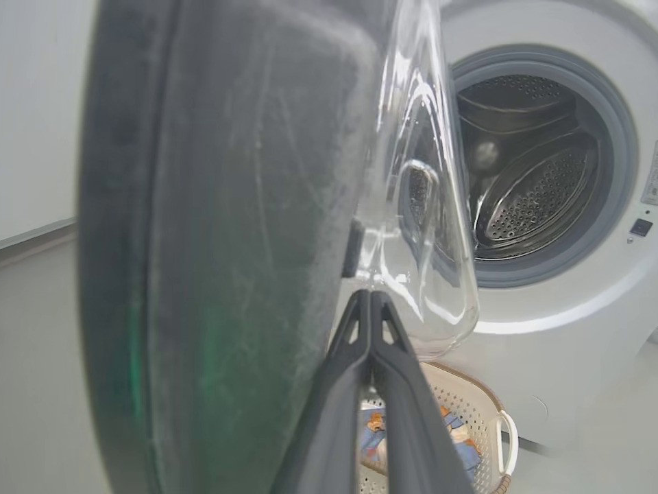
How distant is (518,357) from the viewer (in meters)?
0.519

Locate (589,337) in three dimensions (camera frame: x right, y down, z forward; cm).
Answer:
(40.1, 14.0, 46.8)

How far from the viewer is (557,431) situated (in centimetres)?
55.1

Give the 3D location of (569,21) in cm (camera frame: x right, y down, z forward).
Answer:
(27.2, -25.8, 35.8)

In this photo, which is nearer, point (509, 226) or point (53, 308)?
point (509, 226)

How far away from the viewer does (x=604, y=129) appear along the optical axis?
37.8 centimetres

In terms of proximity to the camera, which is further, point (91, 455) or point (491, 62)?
point (91, 455)

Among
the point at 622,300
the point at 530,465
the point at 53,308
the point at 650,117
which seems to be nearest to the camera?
the point at 650,117

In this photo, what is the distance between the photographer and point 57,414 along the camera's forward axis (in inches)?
21.23

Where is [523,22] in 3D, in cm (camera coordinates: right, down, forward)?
(22.7, -26.4, 37.7)

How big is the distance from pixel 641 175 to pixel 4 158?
1.152 m

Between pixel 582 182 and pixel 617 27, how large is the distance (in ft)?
0.591

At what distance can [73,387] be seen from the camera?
588 mm

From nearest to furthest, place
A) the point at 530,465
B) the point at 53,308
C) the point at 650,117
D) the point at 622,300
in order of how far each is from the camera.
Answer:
the point at 650,117 < the point at 622,300 < the point at 530,465 < the point at 53,308

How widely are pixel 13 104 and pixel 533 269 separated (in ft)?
3.427

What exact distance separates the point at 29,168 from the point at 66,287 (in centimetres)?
27.9

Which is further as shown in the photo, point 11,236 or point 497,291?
point 11,236

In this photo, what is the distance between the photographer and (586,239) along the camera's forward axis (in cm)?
44.0

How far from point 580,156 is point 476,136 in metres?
0.138

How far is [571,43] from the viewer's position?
1.195ft

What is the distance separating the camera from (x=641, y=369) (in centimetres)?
86.9

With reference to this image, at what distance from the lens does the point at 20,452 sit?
0.482 metres
